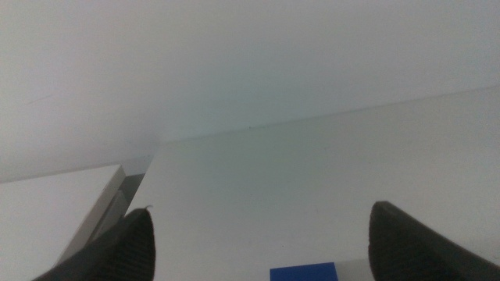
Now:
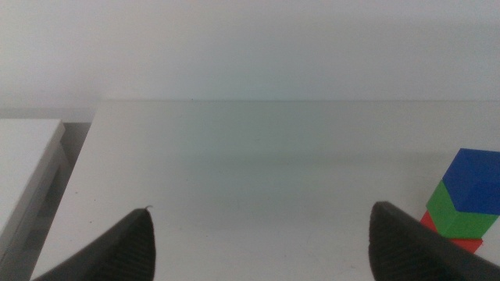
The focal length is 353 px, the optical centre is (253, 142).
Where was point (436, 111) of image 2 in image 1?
out of view
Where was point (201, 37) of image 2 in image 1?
[250, 56]
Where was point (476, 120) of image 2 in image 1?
out of view
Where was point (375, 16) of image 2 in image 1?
out of view
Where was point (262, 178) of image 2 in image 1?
[340, 184]
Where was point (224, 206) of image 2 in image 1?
[298, 217]
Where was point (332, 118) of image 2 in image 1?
[411, 118]
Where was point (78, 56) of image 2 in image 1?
[134, 100]
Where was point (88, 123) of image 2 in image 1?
[147, 168]
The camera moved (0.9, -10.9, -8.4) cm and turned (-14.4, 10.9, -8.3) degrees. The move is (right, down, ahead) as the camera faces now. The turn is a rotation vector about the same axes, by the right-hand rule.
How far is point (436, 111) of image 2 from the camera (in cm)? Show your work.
Match in image 1: out of view, so can't triangulate
Depth: about 69.0 cm
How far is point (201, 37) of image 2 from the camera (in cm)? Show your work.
Match in image 1: (250, 56)
Lens distortion: small
Corrected for the turn = (250, 56) rotated by (14.4, -10.9, 8.3) degrees = (199, -54)
Disparity in y = -54 - 37 = -91 px
Pixels from centre = -54 - 142 = -196 px
Depth = (focal length * move down - pixels from centre * move ahead) / disparity = (353 * (-10.9) - (-196) * (-8.4)) / (-91) = (-3847.7 - 1646.4) / (-91) = -5494.1 / (-91) = 60.4 cm
